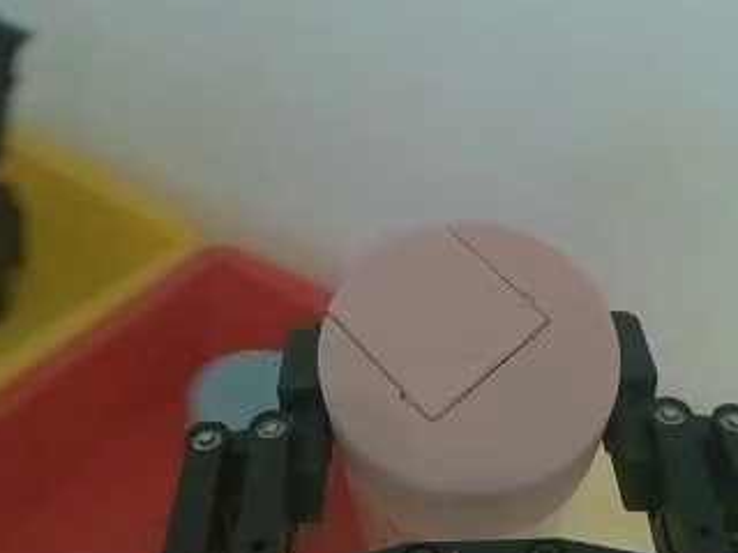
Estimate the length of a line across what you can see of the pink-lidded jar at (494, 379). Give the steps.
Physical size ≈ 5.0 cm
Endpoints: (323, 392), (620, 370)
Apparent size = √((620 - 323)² + (392 - 370)²) = 298 px
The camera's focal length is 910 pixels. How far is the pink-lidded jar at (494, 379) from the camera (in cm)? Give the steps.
Depth = focal length · physical size / apparent size = 910 · 5.0 / 298 = 15.3 cm
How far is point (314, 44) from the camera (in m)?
0.404
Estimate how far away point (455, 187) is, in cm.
39.8
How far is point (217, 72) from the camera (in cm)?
43.7
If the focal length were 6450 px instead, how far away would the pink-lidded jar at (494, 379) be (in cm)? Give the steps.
Depth = focal length · physical size / apparent size = 6450 · 5.0 / 298 = 108.2 cm
